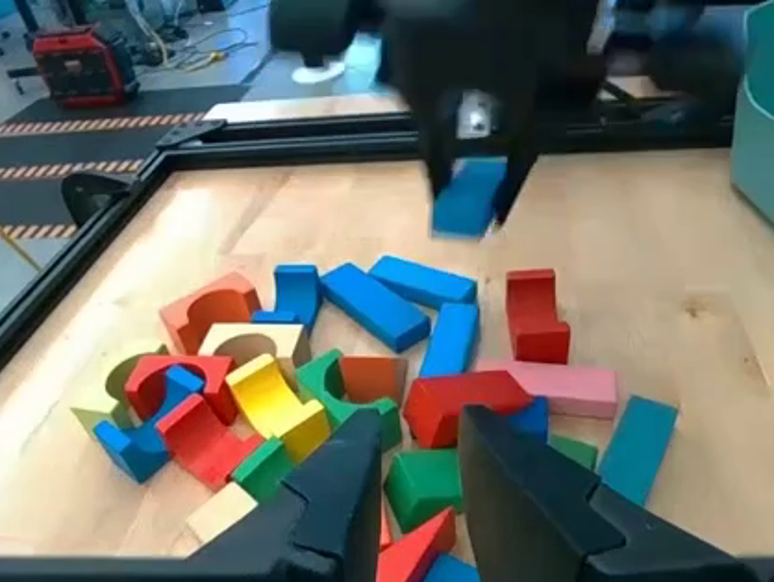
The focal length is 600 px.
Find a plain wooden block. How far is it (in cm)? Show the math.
Location: (230, 503)
Opposite edges: (195, 532), (244, 492)
Span in pixels = sqrt((244 - 195)**2 + (532 - 492)**2) = 63 px
Actual span ~ 2.7 cm
Distance = focal length * actual span / span in pixels = 600 * 2.7 / 63 = 25.7 cm
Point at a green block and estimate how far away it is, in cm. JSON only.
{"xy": [423, 484], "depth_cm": 28.2}
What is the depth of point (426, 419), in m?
0.303
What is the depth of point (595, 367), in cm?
35.1
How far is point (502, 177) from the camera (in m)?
0.275
